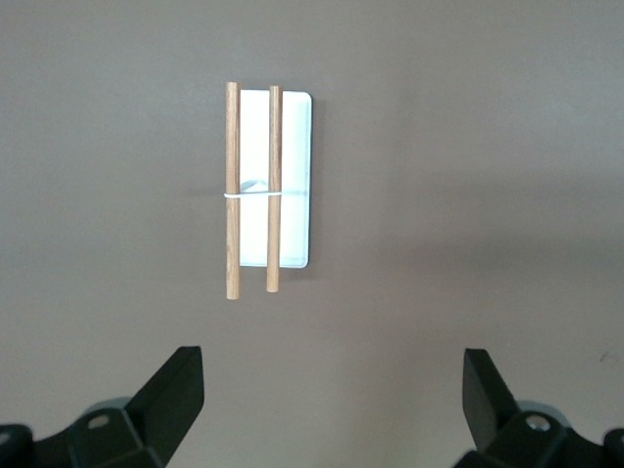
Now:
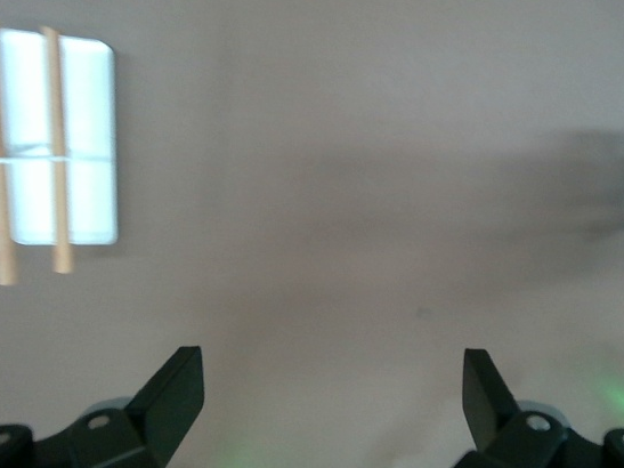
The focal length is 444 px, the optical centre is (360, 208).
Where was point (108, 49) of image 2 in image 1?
[310, 98]
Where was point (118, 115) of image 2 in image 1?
[315, 155]
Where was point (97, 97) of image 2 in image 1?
[300, 140]
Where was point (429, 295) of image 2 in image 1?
[616, 338]
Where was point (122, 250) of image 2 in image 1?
[313, 274]
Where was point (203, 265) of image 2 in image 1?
[382, 291]
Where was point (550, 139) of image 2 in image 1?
out of view
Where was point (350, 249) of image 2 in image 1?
[526, 283]
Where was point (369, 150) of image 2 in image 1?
[548, 180]
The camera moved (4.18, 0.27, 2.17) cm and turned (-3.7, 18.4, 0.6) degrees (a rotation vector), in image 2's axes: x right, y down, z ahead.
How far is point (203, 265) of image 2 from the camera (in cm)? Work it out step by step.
In image 1: (382, 291)
Lens distortion: small
Corrected for the turn = (382, 291) rotated by (3.7, -18.4, -0.6) degrees = (238, 264)
Parallax in x = 238 - 203 = 35 px
Pixels from centre = 238 - 360 = -122 px
Depth = (focal length * move right - pixels from centre * move ahead) / parallax = (444 * 4.18 - (-122) * 2.17) / 35 = (1855.92 - (-264.74)) / 35 = 2120.66 / 35 = 60.6 cm
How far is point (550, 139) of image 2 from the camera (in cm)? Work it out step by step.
In image 1: out of view, so can't triangulate
Depth by eye: about 73.8 cm
